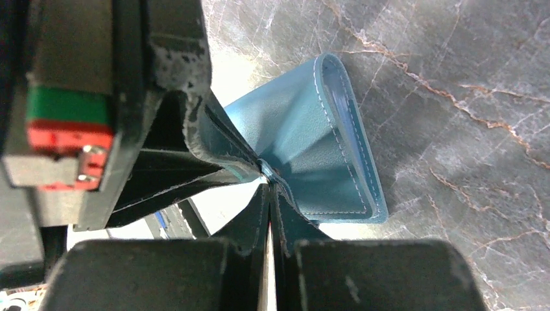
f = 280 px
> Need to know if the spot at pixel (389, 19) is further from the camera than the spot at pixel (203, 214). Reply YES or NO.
NO
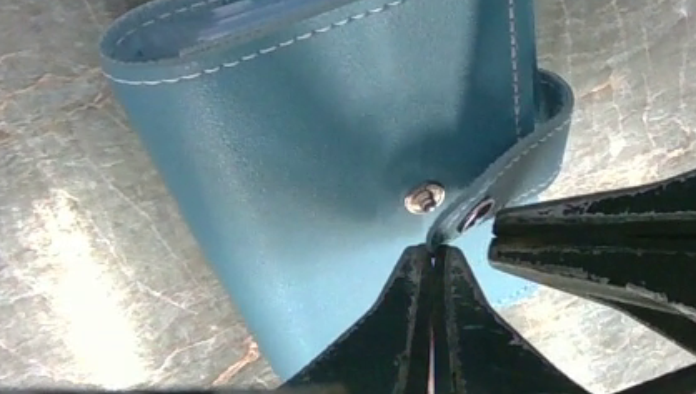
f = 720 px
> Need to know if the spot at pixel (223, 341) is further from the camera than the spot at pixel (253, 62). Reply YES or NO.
YES
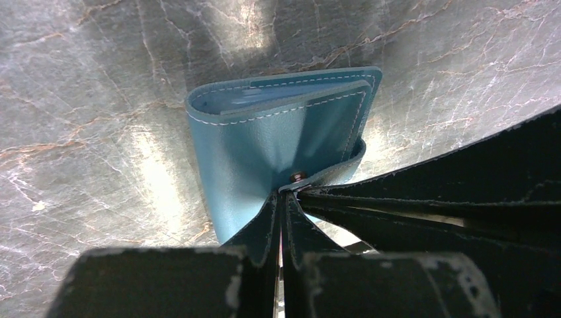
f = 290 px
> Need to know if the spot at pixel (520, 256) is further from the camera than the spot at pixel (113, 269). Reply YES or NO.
YES
